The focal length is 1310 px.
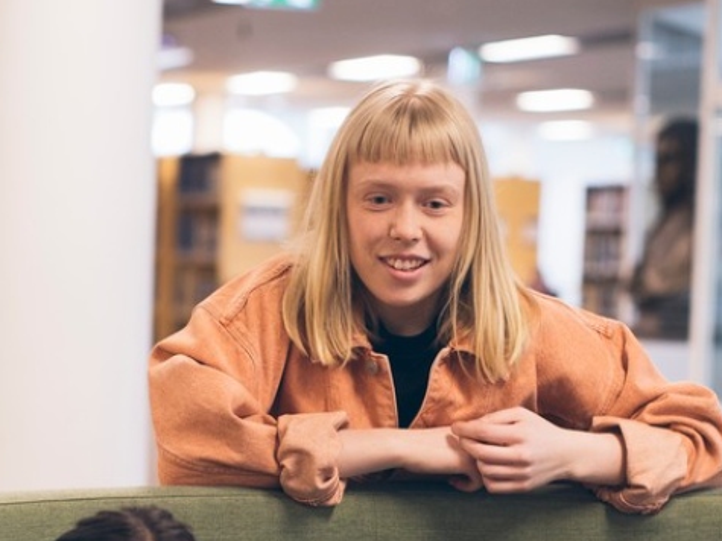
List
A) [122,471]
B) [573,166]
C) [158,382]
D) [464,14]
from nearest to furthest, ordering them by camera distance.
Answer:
[158,382] → [122,471] → [464,14] → [573,166]

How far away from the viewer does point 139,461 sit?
4262mm

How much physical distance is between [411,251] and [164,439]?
49cm

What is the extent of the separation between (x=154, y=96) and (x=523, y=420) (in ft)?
8.71

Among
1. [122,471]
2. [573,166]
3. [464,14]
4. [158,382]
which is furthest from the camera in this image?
[573,166]

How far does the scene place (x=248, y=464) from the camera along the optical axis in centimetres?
200

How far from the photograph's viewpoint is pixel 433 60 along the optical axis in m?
13.8

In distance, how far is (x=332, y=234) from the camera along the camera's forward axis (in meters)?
2.09

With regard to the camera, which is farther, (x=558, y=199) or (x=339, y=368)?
(x=558, y=199)

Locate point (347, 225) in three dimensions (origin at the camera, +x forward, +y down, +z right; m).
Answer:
(2.09, -0.07, -0.02)

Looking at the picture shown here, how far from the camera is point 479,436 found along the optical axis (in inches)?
76.9

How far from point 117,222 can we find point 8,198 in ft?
1.14

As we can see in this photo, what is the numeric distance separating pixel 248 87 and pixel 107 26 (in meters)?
13.3

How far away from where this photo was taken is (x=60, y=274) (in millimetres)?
4073

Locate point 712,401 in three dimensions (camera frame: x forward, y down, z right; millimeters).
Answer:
(2141, 214, 572)

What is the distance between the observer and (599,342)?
2.17 meters

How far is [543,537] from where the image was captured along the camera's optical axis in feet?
6.89

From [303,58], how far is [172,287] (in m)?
3.33

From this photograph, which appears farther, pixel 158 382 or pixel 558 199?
pixel 558 199

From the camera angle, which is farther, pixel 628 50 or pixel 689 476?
pixel 628 50

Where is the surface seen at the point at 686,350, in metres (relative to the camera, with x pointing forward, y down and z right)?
(8.47, 0.52, 2.10)

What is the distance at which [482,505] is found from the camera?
2088 mm

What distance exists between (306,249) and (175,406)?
0.33 meters
